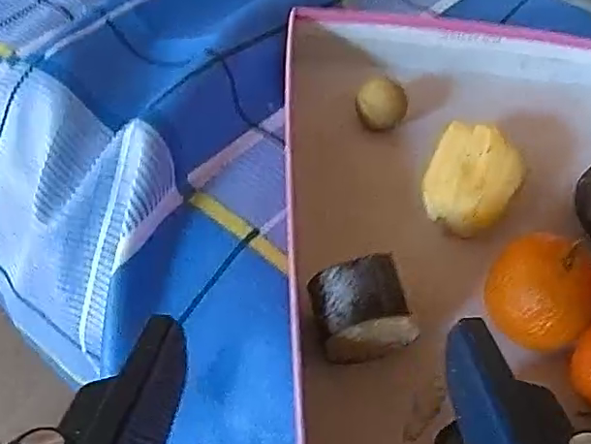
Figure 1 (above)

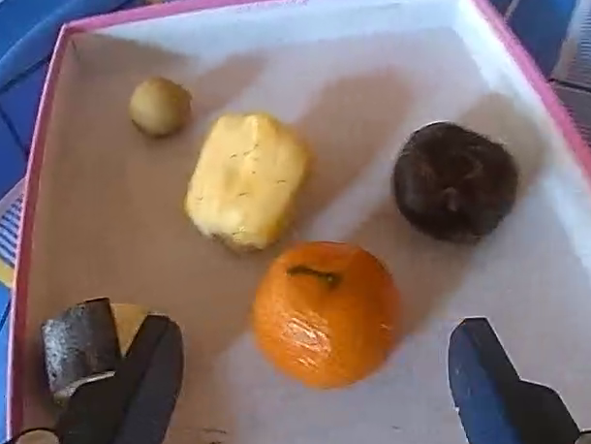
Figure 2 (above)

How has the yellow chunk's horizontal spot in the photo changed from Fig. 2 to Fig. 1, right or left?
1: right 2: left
1: right
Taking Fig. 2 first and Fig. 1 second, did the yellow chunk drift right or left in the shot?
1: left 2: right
2: right
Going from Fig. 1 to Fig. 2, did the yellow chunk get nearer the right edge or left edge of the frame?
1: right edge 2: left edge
2: left edge
